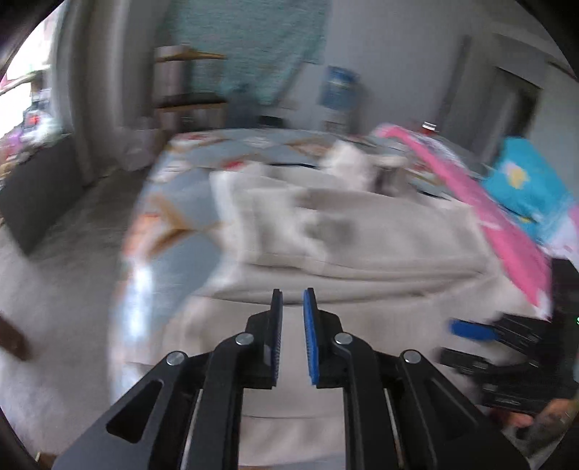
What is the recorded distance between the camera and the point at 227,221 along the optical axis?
0.796ft

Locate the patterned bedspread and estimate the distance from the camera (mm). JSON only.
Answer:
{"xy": [188, 202], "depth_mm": 259}

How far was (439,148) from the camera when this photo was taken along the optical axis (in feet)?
2.407

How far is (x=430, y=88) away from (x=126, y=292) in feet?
8.755

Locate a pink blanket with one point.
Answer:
[507, 231]

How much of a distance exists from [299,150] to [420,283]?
1.165ft

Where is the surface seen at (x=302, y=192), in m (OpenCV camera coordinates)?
(0.017, -0.063, 0.268)

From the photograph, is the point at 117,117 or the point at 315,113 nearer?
the point at 117,117

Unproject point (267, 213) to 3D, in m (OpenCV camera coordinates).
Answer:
(-0.023, -0.033, 0.238)

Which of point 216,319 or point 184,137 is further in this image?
point 184,137

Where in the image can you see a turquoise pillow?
(532, 188)

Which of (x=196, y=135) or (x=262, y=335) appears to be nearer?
(x=262, y=335)

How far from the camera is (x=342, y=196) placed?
0.296m

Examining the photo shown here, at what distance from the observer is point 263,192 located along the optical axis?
259 millimetres

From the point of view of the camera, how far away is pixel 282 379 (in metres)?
0.137

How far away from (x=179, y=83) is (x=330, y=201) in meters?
1.647

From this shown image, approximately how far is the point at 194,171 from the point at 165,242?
15.3cm

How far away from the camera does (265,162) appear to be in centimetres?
37.6

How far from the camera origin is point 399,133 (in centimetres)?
70.2

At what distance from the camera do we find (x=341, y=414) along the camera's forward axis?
127 millimetres
